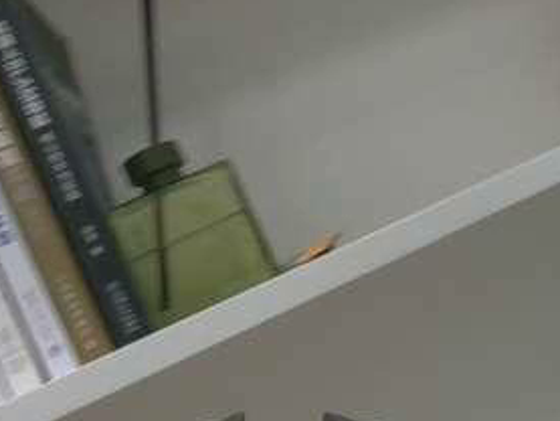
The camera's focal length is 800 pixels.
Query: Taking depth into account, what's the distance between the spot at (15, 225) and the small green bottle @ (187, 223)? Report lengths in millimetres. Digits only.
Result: 118
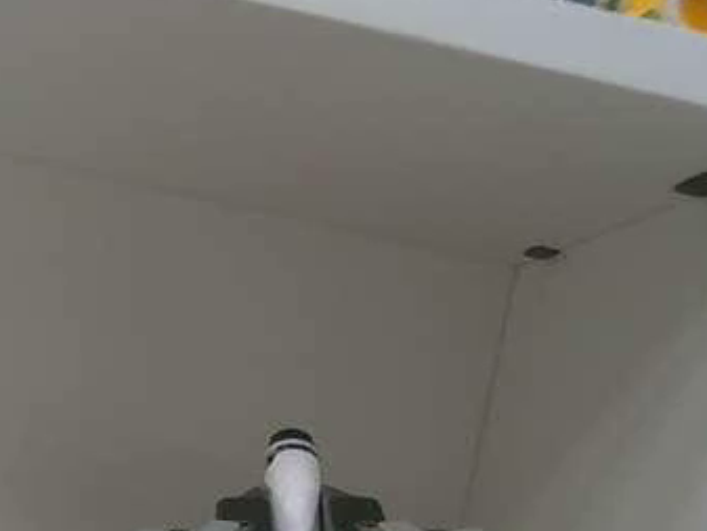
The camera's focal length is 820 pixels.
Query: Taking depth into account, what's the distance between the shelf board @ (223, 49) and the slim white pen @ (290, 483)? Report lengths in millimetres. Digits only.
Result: 119
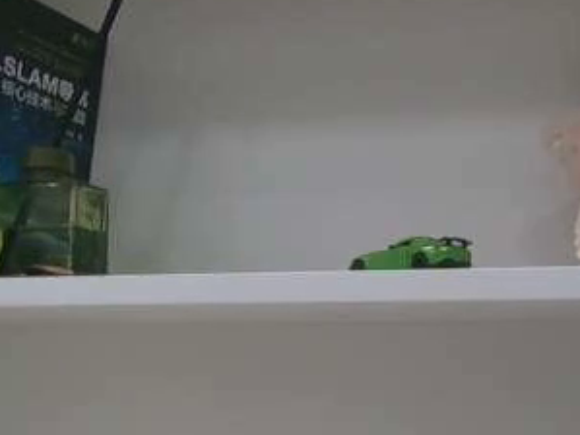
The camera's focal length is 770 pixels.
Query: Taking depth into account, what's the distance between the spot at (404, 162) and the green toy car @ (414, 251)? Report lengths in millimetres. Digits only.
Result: 234
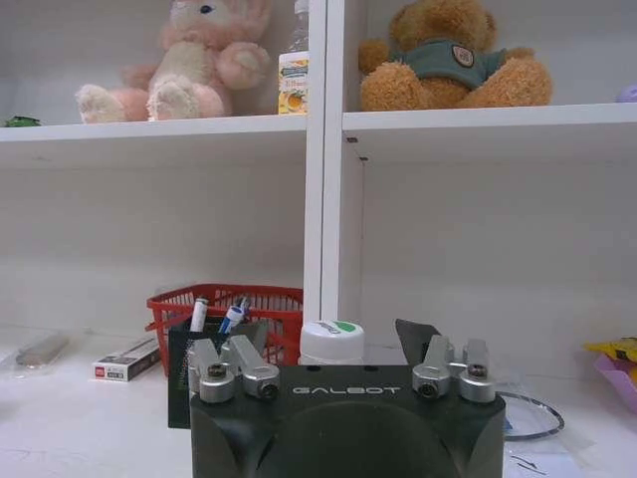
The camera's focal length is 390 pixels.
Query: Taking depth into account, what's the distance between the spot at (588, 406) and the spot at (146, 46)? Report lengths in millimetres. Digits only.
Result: 898
